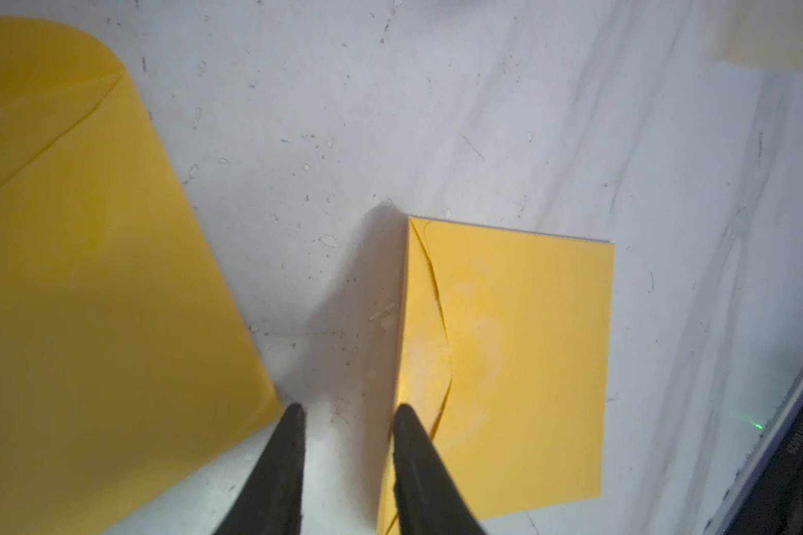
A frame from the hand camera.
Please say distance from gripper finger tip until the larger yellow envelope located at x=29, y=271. 9.6cm
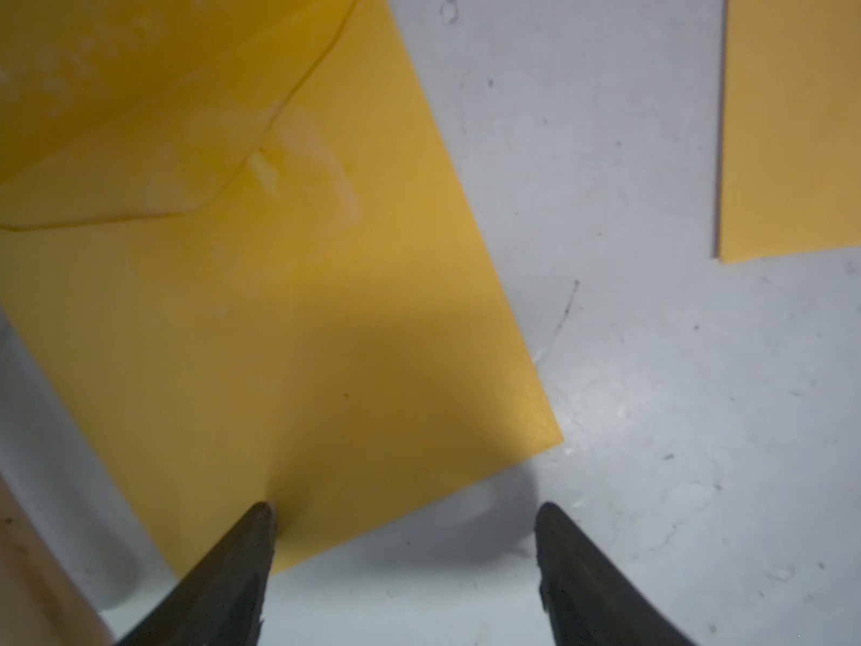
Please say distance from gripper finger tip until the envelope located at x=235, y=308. 6.8cm
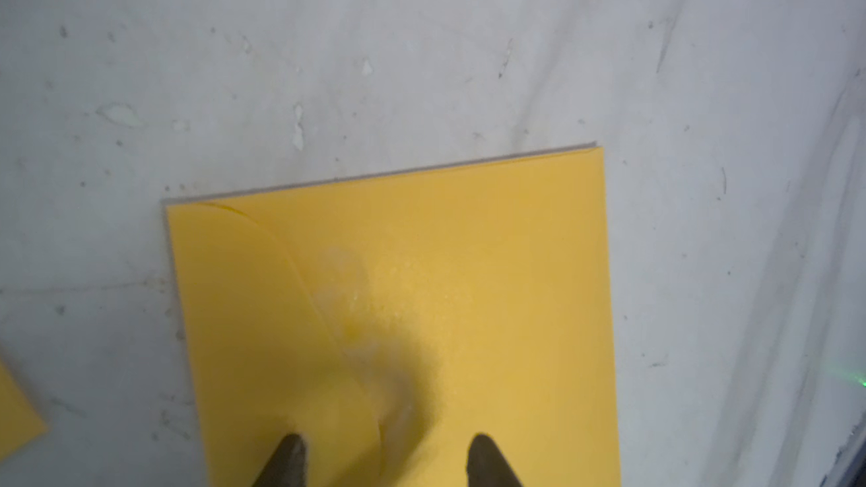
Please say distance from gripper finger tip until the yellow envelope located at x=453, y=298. 3.7cm
